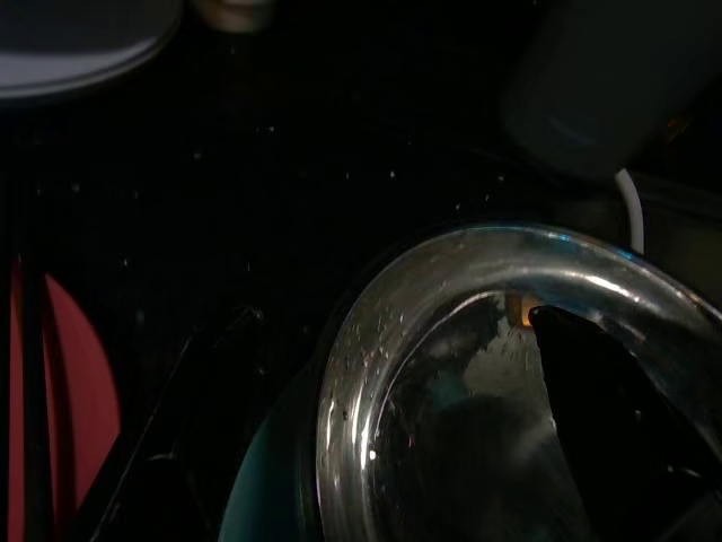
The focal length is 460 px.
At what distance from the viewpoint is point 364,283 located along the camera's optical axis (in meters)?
0.149

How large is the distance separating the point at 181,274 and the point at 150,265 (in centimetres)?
1.4

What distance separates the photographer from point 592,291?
0.544ft

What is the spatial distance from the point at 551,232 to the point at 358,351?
83mm

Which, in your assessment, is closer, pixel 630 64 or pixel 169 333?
pixel 169 333

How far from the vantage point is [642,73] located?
0.893 ft

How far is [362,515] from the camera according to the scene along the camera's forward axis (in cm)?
12.3

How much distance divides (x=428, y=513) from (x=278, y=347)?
9.5 cm

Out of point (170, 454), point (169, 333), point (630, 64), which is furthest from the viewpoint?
point (630, 64)

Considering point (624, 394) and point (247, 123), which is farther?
point (247, 123)

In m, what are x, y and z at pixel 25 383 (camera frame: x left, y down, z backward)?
(0.116, 0.039, -0.155)

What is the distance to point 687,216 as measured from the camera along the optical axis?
37.5 centimetres

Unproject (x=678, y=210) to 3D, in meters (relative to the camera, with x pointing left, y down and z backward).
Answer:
(-0.255, -0.047, -0.374)

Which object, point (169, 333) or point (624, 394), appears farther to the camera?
point (169, 333)

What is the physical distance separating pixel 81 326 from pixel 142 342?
2.4 cm

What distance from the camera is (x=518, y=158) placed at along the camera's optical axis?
330 mm

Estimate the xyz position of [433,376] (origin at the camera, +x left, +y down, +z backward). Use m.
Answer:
(-0.021, 0.034, -0.145)

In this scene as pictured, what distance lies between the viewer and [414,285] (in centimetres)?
15.0

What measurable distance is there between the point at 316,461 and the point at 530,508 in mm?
79

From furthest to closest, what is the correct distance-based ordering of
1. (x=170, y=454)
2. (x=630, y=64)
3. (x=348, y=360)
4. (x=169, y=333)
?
(x=630, y=64) → (x=169, y=333) → (x=348, y=360) → (x=170, y=454)

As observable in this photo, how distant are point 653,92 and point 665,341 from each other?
0.191m

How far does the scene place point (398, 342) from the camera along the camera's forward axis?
0.144 m

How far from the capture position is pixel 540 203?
0.306 m
